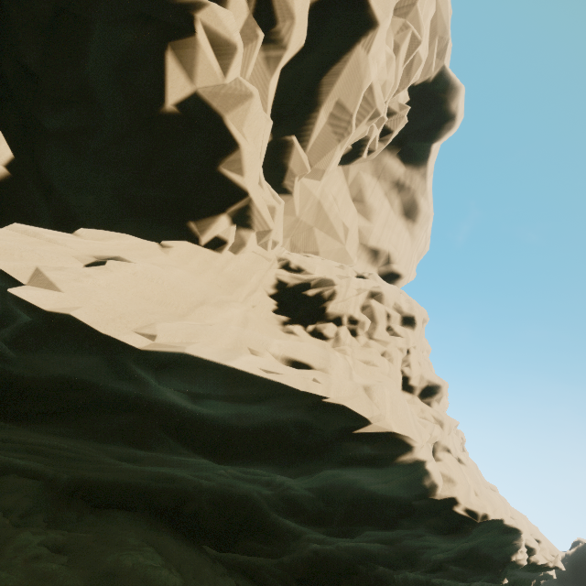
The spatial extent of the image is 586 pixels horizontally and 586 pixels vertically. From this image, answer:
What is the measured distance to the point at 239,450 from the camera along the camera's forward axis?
4.83m

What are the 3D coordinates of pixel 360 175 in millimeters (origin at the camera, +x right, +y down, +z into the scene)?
(4805, -8401, 20922)

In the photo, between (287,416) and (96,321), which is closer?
(96,321)

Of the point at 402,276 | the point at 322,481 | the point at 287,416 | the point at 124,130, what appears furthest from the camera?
the point at 402,276

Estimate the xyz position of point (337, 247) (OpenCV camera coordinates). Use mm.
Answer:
(2925, -2985, 19297)

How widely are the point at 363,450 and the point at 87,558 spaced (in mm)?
8012

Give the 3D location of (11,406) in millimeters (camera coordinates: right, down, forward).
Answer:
(-3724, 1508, 3875)

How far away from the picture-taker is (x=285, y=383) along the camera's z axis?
366cm

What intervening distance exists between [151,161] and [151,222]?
172 cm

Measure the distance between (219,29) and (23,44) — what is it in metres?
5.03

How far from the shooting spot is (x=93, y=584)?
6.73 meters

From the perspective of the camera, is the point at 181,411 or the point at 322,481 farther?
the point at 322,481

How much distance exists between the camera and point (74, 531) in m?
9.16

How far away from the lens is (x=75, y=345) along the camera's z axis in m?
3.35

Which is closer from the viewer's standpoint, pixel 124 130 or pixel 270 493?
pixel 124 130

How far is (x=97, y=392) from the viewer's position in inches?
163

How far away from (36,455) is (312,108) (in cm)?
1535

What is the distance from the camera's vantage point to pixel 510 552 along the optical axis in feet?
38.1

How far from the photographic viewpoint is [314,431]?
17.4 ft

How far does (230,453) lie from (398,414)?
3.32m

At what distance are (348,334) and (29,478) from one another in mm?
12950

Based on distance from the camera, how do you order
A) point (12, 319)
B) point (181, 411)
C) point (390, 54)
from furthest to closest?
point (390, 54)
point (181, 411)
point (12, 319)

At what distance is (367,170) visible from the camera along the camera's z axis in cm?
2122
